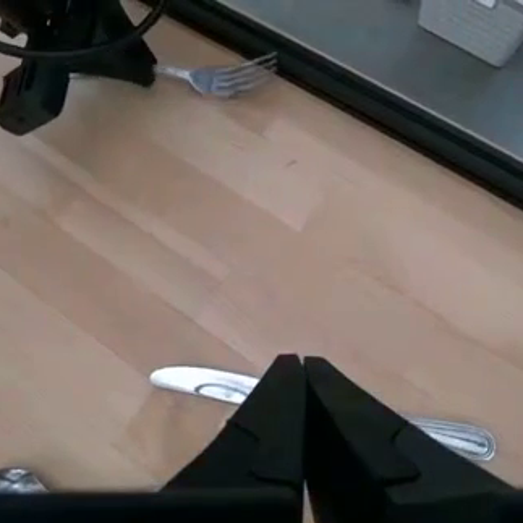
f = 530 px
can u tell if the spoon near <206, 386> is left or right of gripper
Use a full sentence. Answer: Compared with the jaws, the spoon near <206, 386> is off to the left.
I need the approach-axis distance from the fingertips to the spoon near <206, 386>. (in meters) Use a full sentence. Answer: Counting only the direction the gripper points, the spoon near <206, 386> is ahead of the jaw tips by 0.203 m.
